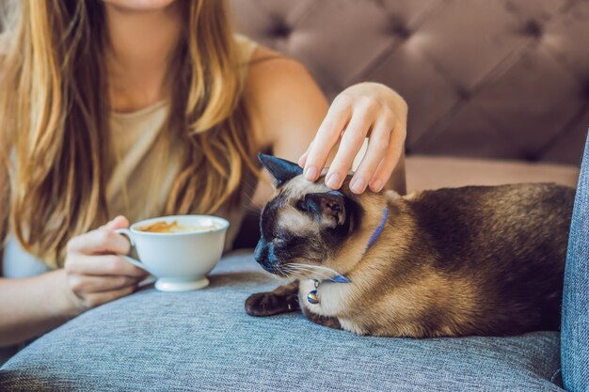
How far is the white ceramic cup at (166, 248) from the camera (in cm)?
90.4
